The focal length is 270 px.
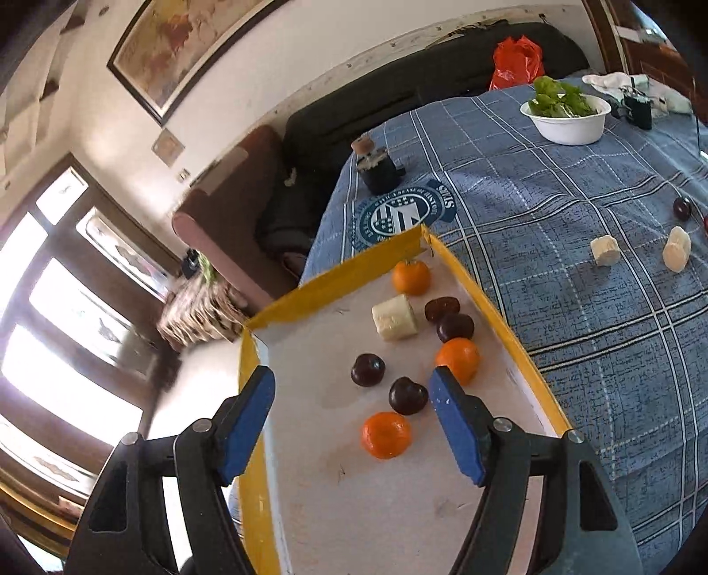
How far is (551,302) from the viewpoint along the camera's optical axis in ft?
0.600

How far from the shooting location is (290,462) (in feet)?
0.688

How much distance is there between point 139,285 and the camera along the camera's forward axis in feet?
7.521

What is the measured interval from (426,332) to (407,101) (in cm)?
141.6

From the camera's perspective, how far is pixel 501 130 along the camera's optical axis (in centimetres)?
35.2

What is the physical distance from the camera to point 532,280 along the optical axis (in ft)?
0.666

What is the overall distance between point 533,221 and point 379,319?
7.77 inches

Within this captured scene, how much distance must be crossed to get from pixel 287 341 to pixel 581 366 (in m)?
0.293

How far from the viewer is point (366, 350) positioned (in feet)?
0.821

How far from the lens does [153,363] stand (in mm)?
2278

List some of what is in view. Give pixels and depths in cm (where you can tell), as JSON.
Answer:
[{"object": "red bag", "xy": [516, 58]}, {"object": "plum", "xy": [407, 396], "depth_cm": 18.4}, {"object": "yellow-rimmed tray", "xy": [496, 320], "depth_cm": 17.0}, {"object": "dark fruit", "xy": [682, 208]}, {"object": "white chunk", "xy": [394, 317], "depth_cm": 21.8}, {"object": "dark corked jar", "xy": [376, 168], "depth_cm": 38.2}]

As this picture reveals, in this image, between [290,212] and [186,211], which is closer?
[186,211]

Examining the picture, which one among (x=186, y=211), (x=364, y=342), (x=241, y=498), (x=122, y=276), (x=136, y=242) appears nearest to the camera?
(x=241, y=498)

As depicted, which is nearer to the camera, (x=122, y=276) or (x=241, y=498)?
(x=241, y=498)

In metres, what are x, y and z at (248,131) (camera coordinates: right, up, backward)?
(-0.766, 1.222, -1.619)

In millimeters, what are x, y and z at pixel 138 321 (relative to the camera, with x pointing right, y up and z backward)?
(-2270, -251, -2222)

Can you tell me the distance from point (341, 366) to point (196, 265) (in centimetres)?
229.1

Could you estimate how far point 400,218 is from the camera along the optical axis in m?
0.349
